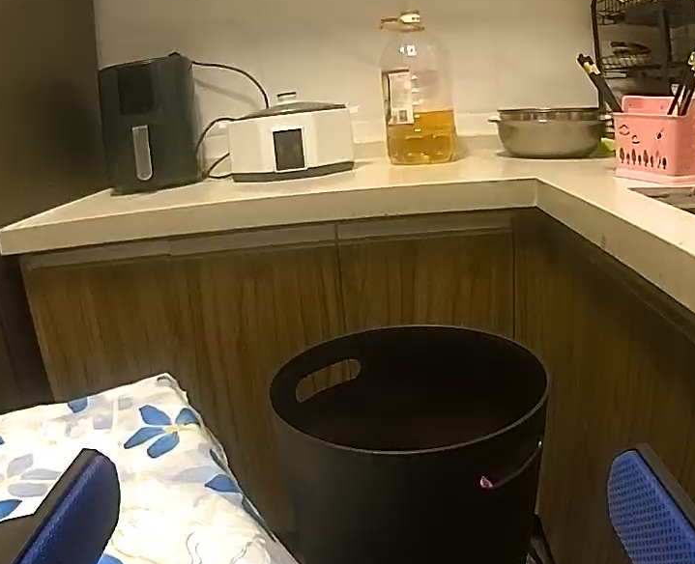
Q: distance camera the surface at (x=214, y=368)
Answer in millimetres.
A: ~1063 millimetres.
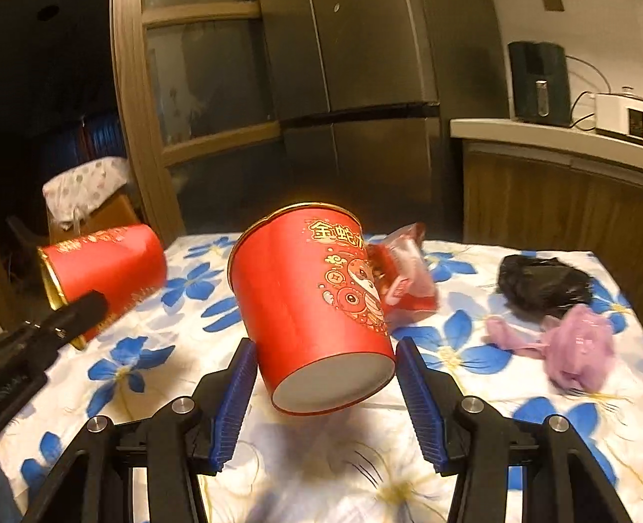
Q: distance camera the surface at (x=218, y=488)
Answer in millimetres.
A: ~143 millimetres.
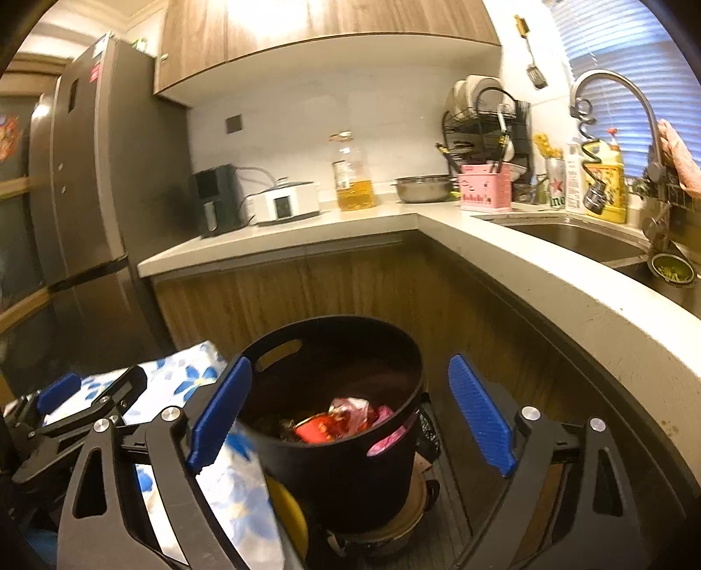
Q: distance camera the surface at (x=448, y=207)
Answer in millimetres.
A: ~846 millimetres.
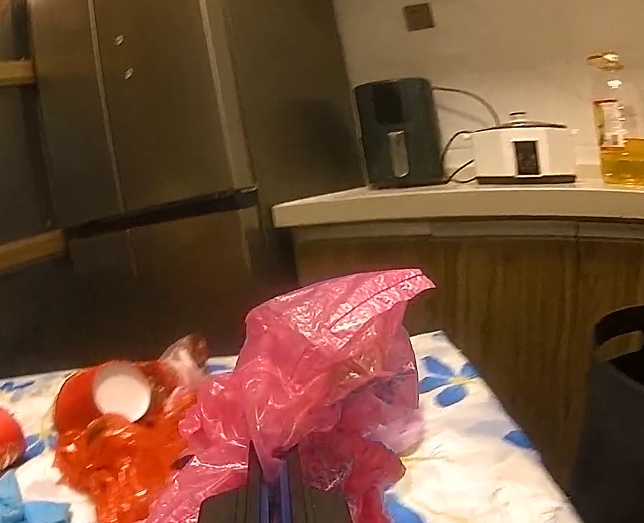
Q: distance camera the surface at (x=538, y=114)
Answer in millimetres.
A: ~1210 millimetres.
